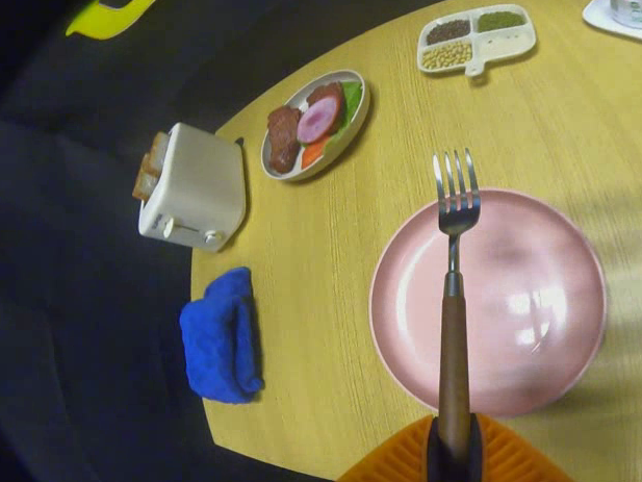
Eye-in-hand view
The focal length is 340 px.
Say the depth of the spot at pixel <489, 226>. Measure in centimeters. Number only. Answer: 25.3
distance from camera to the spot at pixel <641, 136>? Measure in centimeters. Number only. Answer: 18.0
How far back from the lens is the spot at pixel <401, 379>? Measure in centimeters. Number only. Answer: 24.9
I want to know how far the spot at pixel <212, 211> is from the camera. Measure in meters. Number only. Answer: 0.471
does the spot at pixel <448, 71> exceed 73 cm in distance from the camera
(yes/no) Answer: No
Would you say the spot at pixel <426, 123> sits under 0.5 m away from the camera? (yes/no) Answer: Yes
